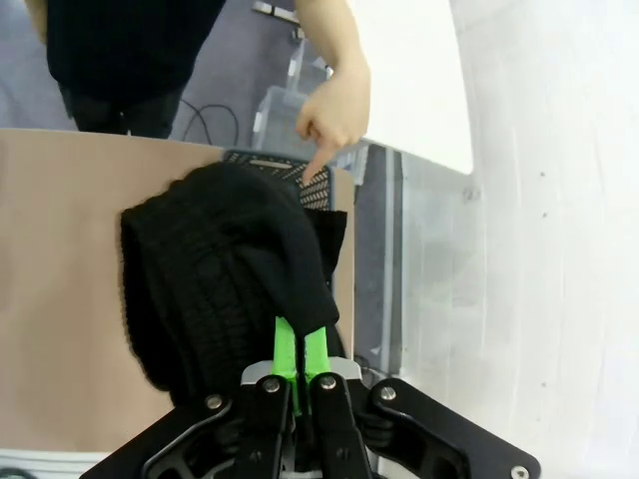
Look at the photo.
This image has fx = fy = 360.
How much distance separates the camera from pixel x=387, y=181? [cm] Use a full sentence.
Along the camera's viewing axis, pixel x=387, y=181 is 214.6 cm out.
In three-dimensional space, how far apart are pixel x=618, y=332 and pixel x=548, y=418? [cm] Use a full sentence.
Between pixel x=618, y=332 and pixel x=548, y=418, the distance is 48.3 cm.
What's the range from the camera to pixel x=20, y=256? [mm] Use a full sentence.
From the lens, pixel x=20, y=256 is about 476 mm away.
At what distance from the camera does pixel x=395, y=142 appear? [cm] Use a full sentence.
From where the picture was taken, pixel x=395, y=142 is about 95.8 cm away.
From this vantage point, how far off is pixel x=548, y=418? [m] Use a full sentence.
In this image, the depth of pixel x=548, y=418 is roughly 1.220 m.
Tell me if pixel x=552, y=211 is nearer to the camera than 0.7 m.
no
